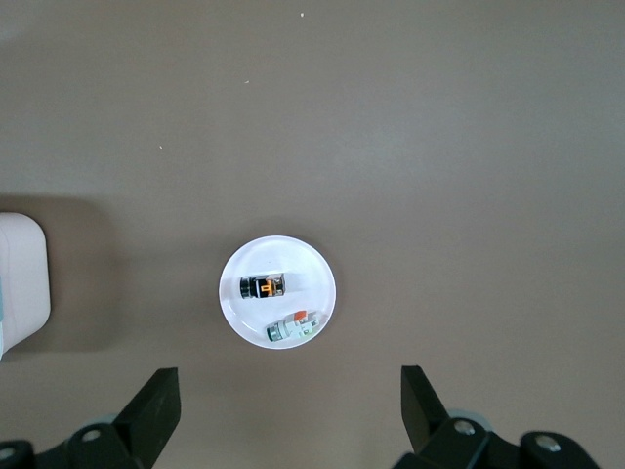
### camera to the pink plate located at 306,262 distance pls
60.6cm

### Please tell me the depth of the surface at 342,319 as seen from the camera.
62.1cm

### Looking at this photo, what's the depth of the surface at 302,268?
60.8cm

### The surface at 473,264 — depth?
60.9cm

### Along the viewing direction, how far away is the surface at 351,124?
58.4cm

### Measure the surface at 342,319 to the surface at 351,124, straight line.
31.1cm

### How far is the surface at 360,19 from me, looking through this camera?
56.5cm

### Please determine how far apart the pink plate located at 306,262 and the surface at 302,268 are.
1.2cm

